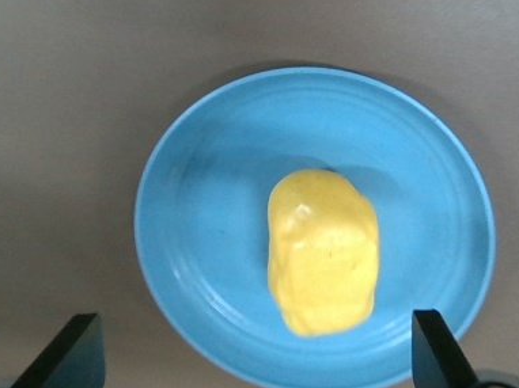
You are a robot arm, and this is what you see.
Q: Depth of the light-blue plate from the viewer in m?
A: Maybe 0.301 m.
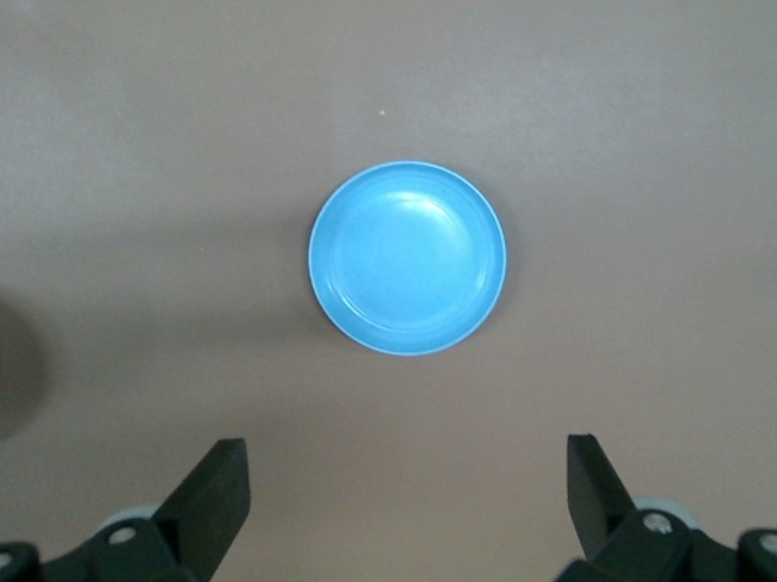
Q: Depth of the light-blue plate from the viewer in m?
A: Maybe 0.565 m.
